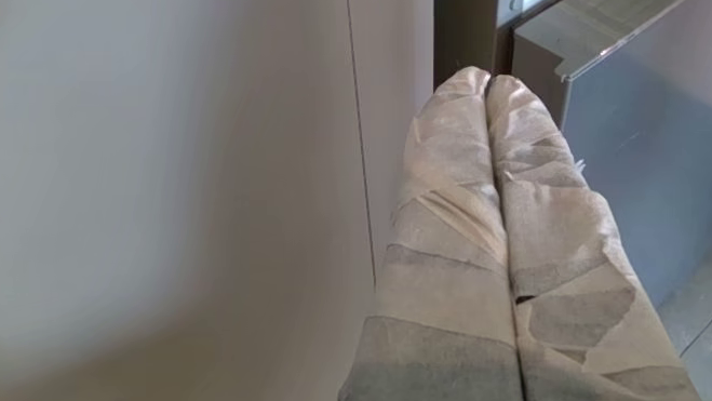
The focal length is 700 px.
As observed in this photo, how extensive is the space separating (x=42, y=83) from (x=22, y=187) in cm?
4.8

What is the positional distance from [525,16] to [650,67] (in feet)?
0.352

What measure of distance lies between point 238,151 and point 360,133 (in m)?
0.093

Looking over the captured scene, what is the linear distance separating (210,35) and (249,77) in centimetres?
3.5

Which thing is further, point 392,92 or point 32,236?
point 392,92

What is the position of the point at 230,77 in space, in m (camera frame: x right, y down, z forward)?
(-0.059, -0.059, 0.335)

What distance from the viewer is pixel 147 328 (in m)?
0.407

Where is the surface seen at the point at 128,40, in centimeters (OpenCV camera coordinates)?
(-9.2, -6.5, 28.9)

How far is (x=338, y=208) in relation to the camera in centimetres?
46.5

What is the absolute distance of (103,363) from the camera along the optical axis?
1.317 ft

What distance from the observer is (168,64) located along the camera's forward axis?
0.308 m

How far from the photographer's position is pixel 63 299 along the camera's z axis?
352 millimetres

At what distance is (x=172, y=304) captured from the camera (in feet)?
1.341

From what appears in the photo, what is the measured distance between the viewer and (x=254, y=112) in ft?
1.186

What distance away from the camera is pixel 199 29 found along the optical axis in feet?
1.010

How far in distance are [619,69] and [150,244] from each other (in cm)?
30.8

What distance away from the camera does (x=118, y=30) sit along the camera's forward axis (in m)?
0.283

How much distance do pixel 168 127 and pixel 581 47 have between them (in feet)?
0.838

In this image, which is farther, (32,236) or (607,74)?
(607,74)

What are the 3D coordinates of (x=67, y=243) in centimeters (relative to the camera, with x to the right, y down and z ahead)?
(-12.9, 1.8, 33.1)
